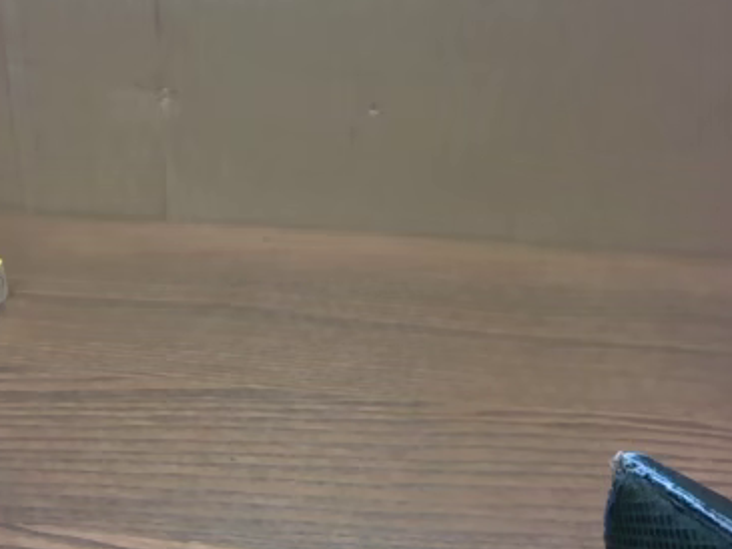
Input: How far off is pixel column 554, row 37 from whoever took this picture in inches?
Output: 21.8 inches
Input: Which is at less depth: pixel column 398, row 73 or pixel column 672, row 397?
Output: Pixel column 672, row 397
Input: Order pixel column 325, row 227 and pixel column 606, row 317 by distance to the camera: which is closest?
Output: Pixel column 606, row 317
